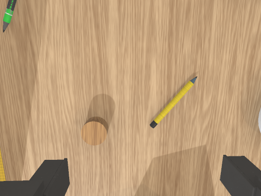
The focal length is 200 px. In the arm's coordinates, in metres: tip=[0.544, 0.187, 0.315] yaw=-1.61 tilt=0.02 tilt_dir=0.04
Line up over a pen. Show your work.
Pen: at (172, 102)
Spot straight below the gripper: (133, 92)
Offset right in the picture ≈ 0.068 m
Offset up in the picture ≈ -0.016 m
Picture right, in the arm's axes = (cos(yaw), sin(yaw)) = (cos(-1.61), sin(-1.61)) = (-0.039, -0.999)
Picture up, in the arm's axes = (-sin(yaw), cos(yaw)) = (0.999, -0.039)
Move = offset right × picture right + offset up × picture up = 0.068 × (-0.039, -0.999) + (-0.016) × (0.999, -0.039) = (-0.019, -0.067) m
Goal = tip + move = (0.544, 0.187) + (-0.019, -0.067) = (0.525, 0.120) m
Length of the move = √((-0.019)² + (-0.067)²) = 0.070 m
Already lined up (within 0.02 m)? 0.070 ≥ 0.02, so no
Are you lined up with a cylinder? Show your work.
Cylinder: at (94, 131)
Spot straight below the gripper: (133, 92)
Offset right in the picture ≈ -0.064 m
Offset up in the picture ≈ -0.061 m
Picture right, in the arm's axes = (cos(yaw), sin(yaw)) = (cos(-1.61), sin(-1.61)) = (-0.039, -0.999)
Picture up, in the arm's axes = (-sin(yaw), cos(yaw)) = (0.999, -0.039)
Move = offset right × picture right + offset up × picture up = -0.064 × (-0.039, -0.999) + (-0.061) × (0.999, -0.039) = (-0.058, 0.066) m
Goal = tip + move = (0.544, 0.187) + (-0.058, 0.066) = (0.486, 0.253) m
Length of the move = √((-0.058)² + 0.066²) = 0.088 m
Lined up (within 0.02 m)? 0.088 ≥ 0.02, so no
